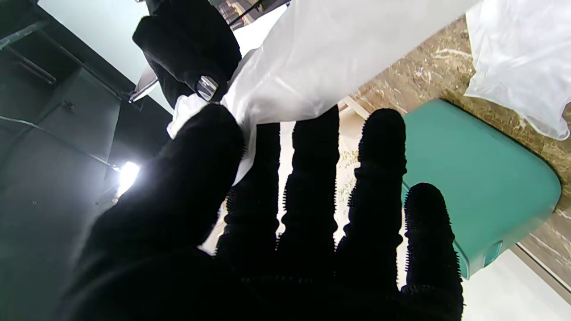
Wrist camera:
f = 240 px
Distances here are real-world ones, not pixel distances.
The direct distance between pixel 462,228 and pixel 130,57 works out to 379 cm.
Comparing how far pixel 364,151 and pixel 191,167 are from the camera, the nearer is pixel 191,167.
Looking at pixel 469,115 and pixel 34,153, the one further back is pixel 34,153.
The camera's distance to pixel 43,214 comes out to 205 cm.
